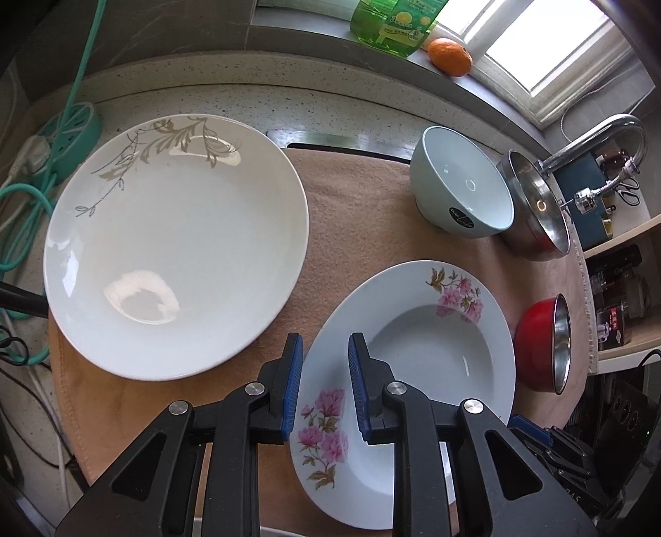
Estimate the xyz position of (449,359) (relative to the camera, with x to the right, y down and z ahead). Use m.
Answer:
(0.096, 0.066, 0.173)

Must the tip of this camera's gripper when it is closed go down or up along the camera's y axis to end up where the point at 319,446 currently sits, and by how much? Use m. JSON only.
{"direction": "down", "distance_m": 0.057}

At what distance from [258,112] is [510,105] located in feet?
1.95

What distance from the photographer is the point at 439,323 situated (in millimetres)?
169

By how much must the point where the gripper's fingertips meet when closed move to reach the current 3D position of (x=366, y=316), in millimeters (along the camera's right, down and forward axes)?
(23, -11, 10)

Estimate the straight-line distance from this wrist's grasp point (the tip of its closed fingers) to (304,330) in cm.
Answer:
2.6

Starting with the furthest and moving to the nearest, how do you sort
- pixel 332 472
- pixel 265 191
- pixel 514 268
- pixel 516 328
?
pixel 514 268 > pixel 516 328 > pixel 265 191 > pixel 332 472

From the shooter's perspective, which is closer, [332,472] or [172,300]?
[332,472]

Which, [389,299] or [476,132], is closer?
[389,299]

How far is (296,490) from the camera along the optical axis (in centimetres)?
12.0

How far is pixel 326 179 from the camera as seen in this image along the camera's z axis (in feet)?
0.63

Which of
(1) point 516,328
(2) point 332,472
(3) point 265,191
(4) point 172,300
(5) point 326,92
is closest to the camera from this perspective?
(2) point 332,472

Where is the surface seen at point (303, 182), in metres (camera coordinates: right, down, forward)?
(-0.017, -0.070, 0.186)

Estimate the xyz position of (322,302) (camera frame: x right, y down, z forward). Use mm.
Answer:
(-2, 18, 162)

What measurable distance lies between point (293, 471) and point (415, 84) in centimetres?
46.2

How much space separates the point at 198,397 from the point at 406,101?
42.7 centimetres

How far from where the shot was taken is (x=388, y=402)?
0.241 feet

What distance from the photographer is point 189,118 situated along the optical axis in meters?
0.14

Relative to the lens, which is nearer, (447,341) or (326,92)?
(447,341)

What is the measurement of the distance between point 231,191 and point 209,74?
0.21 meters

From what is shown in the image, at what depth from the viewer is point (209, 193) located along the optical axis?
0.16 metres

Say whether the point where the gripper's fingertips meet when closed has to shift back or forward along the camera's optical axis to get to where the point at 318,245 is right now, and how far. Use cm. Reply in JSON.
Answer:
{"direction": "forward", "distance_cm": 4.2}

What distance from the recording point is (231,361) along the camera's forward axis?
0.438 feet

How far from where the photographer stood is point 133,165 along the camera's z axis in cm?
13.7

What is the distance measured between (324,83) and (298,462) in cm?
38.6

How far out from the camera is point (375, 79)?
264 mm

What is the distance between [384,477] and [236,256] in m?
0.18
